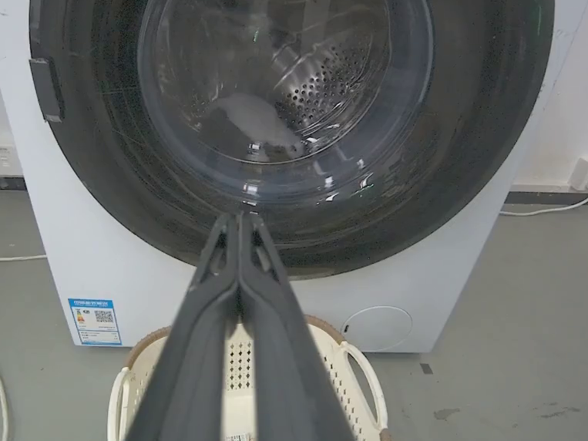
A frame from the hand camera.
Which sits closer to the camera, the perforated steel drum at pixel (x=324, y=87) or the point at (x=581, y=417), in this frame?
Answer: The perforated steel drum at pixel (x=324, y=87)
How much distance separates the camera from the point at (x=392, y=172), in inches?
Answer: 17.3 inches
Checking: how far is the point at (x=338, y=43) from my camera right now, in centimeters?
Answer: 41.4 centimeters
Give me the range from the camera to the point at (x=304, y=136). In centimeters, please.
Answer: 47.1 centimeters
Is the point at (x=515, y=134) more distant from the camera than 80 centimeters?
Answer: Nope
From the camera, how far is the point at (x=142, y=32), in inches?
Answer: 14.1 inches
